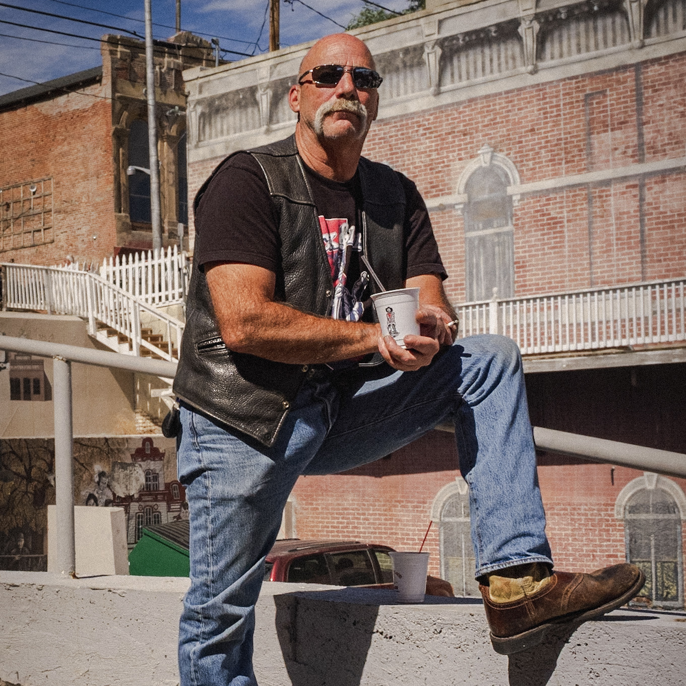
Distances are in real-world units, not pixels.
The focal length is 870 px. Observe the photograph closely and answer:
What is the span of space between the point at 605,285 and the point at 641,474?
312 cm

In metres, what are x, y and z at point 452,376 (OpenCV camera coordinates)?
(0.25, 0.08, 2.02)

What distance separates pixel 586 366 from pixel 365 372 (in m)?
12.5

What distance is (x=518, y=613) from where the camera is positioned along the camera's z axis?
5.90 feet

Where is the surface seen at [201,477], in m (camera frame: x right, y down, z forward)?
(-0.33, 0.31, 2.03)

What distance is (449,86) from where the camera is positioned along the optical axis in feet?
53.0

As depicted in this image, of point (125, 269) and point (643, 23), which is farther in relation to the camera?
point (125, 269)

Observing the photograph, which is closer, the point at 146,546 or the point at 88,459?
the point at 146,546

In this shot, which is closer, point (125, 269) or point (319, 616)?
point (319, 616)

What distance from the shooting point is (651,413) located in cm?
1402

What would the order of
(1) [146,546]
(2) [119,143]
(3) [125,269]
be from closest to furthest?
(1) [146,546], (3) [125,269], (2) [119,143]

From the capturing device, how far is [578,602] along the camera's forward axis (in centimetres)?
181

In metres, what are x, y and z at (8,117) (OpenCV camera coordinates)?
(-10.00, -6.76, 26.19)

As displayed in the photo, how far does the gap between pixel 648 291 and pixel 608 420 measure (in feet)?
7.36

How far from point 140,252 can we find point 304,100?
74.6 feet

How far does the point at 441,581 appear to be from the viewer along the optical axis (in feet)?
34.7

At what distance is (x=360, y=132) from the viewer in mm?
2229

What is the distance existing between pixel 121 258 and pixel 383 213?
22.3m

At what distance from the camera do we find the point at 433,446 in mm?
15641

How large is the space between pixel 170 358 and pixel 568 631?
50.7 feet

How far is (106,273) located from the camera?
19766 mm

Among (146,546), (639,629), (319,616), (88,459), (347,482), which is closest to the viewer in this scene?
(639,629)

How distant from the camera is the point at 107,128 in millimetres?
24062
